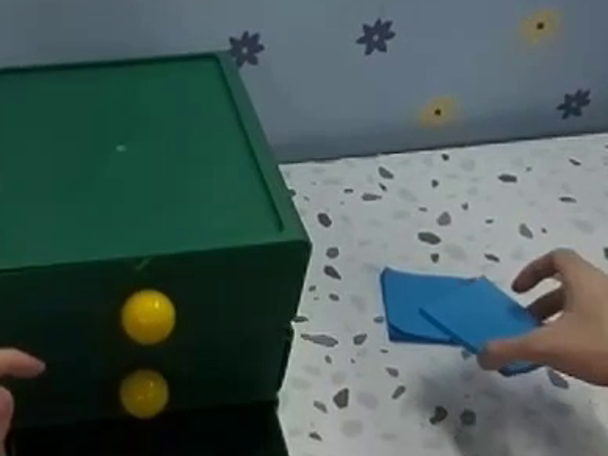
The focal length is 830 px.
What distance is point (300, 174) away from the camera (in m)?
0.87

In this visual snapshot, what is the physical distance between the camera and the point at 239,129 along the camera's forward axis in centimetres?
53.0

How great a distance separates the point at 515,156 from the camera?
3.065ft

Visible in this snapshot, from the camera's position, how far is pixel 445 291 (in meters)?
0.68

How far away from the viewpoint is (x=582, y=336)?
1.752 ft

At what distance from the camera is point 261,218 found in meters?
0.47

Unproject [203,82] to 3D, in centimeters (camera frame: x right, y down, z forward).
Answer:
(-6.9, -10.0, 56.7)

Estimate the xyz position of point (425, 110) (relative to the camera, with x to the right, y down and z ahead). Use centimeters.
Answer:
(12.3, -12.4, 91.9)

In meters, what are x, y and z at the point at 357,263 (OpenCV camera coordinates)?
(0.046, 0.033, 0.778)

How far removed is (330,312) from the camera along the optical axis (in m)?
0.73

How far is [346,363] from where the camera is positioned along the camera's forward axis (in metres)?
0.69

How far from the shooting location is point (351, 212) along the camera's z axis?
0.83m
